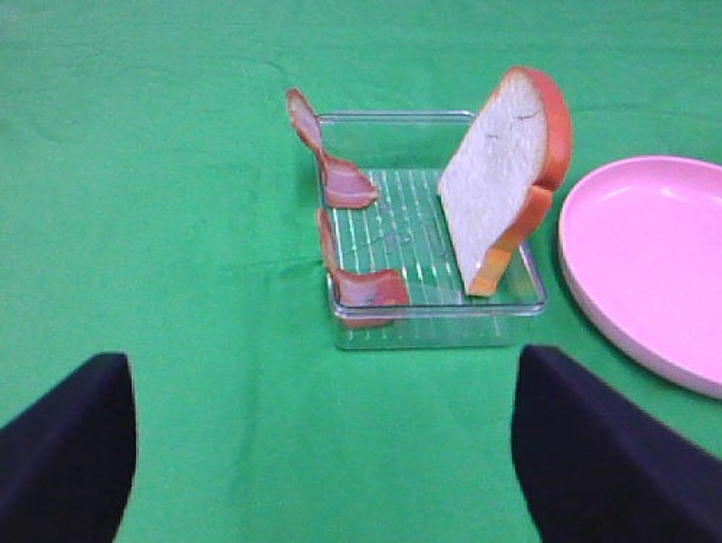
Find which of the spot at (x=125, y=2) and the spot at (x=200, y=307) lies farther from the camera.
The spot at (x=125, y=2)
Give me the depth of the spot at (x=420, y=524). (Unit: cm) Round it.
40 centimeters
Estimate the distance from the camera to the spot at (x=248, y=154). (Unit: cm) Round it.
57 centimeters
